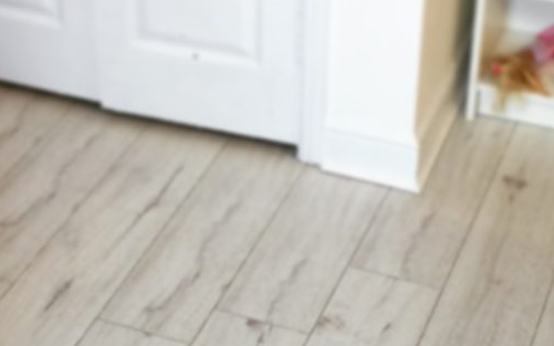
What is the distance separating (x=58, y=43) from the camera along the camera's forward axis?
279 cm

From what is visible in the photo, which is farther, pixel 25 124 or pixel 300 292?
pixel 25 124

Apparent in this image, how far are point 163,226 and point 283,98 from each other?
1.25 feet

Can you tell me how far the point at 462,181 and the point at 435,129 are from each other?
0.47 feet

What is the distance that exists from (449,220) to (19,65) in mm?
1033

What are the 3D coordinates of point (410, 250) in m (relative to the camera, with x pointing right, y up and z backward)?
(0.26, -0.15, -2.45)

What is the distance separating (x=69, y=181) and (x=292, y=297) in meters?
0.58

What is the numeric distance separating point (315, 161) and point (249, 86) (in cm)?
21

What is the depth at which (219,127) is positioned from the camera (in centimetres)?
274

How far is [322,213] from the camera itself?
254 centimetres

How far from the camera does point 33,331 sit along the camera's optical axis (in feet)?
7.36

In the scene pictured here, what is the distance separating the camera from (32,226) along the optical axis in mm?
2493

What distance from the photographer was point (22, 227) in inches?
98.0

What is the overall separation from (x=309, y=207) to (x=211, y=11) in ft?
1.46

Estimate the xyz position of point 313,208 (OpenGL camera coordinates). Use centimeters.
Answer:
(7, -7, -256)

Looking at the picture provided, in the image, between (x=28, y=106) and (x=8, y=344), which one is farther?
(x=28, y=106)

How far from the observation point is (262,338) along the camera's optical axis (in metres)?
2.24

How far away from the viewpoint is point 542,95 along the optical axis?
275 centimetres

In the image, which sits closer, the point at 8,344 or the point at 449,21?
the point at 8,344

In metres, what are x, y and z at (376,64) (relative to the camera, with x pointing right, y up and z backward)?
(0.20, 0.21, -2.51)

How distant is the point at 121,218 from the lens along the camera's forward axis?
2.52 m
